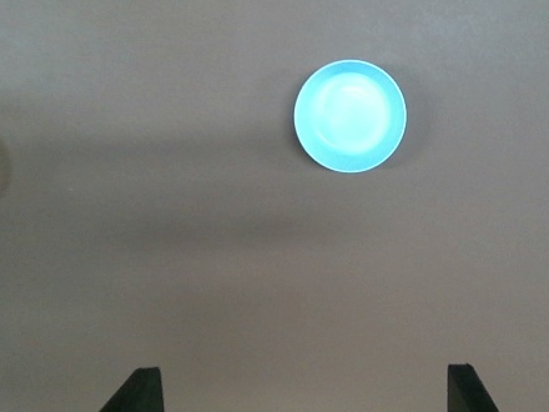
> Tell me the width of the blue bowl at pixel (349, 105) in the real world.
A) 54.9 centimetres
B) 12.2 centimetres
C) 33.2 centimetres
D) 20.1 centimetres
B
